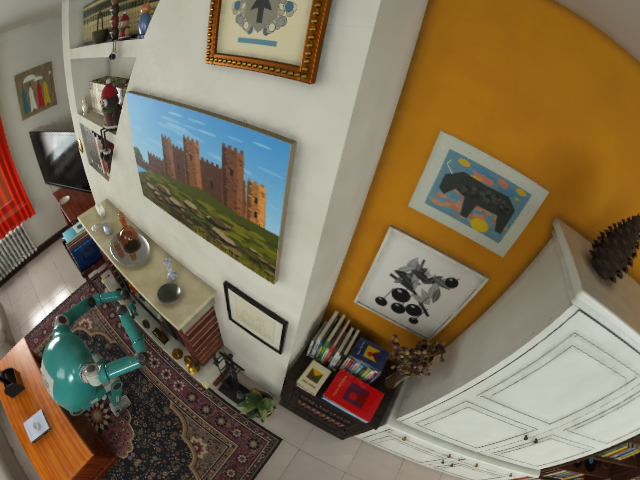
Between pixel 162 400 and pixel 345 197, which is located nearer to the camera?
pixel 345 197

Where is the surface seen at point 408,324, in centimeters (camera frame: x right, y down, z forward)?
(45.1, 43.1, 130.8)

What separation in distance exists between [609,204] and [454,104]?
642 millimetres

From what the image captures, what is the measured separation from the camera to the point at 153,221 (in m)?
1.27

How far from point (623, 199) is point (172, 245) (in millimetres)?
1942

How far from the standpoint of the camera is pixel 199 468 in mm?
1363

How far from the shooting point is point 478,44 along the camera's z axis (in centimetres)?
55.3

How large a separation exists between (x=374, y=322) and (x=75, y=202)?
2954mm

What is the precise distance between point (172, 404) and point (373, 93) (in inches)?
92.19

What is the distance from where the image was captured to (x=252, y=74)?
0.54 meters

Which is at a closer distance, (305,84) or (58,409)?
(305,84)

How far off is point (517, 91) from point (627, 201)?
54.6 centimetres

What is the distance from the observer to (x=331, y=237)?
0.84 meters

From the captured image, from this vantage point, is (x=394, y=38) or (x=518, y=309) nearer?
(x=394, y=38)

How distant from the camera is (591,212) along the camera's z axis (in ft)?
1.95

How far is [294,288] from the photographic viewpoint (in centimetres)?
91.6

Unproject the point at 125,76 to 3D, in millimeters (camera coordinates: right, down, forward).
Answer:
(-1242, -1044, 1225)

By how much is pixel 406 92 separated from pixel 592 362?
1.06m

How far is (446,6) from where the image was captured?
528mm

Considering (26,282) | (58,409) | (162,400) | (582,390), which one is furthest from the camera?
(26,282)

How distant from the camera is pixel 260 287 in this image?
1031 mm

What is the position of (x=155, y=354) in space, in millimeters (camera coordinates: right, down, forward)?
(-1408, 980, 1921)

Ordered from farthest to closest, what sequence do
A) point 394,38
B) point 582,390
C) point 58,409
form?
point 58,409
point 582,390
point 394,38
